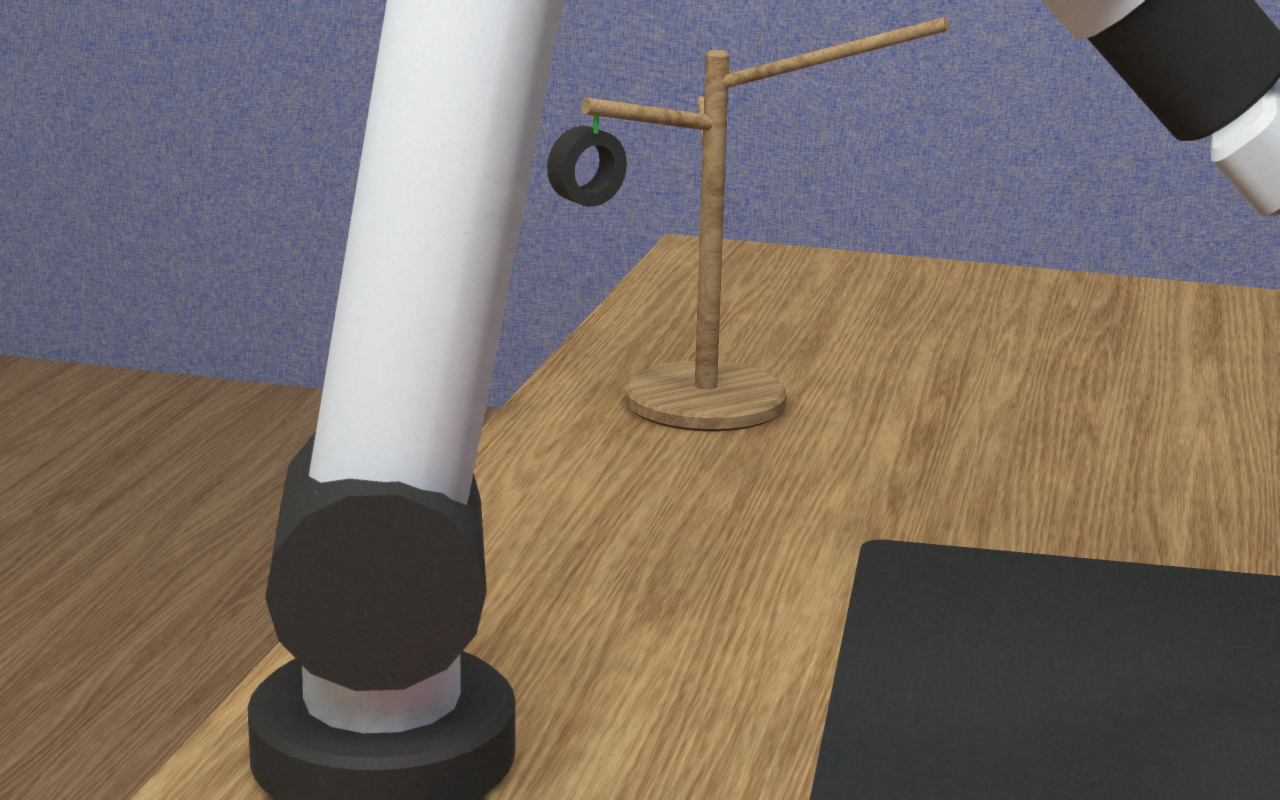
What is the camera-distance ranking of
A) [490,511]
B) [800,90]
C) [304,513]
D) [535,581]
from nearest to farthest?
[304,513], [535,581], [490,511], [800,90]

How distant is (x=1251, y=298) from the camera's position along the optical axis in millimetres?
1775

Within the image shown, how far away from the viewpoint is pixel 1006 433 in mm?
1460

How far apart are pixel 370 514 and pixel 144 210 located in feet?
11.238

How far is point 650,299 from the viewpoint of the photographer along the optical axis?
173.4 cm

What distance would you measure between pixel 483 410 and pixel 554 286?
3.113 meters

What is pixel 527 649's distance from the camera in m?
1.135

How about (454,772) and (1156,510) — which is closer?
(454,772)

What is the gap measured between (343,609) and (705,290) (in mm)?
584

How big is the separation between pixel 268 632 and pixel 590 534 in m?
2.025

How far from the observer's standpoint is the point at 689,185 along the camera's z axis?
392.3 centimetres

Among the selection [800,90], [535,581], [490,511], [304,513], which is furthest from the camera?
[800,90]

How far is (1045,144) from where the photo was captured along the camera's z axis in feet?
12.285

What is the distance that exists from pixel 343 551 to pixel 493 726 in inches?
4.80

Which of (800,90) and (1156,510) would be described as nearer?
(1156,510)

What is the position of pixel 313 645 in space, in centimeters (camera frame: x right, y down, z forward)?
(-14.5, 10.9, 93.9)

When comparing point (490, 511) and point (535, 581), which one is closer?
point (535, 581)

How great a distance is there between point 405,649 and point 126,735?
208.5 cm

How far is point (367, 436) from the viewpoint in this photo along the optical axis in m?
0.928

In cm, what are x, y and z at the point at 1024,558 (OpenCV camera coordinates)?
(23.0, 9.5, 126.1)

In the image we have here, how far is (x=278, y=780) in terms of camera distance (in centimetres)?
97.1

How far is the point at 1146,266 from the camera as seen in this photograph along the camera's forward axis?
3.774 m

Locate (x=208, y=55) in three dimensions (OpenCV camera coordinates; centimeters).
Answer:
(-83.1, -66.4, 406.3)
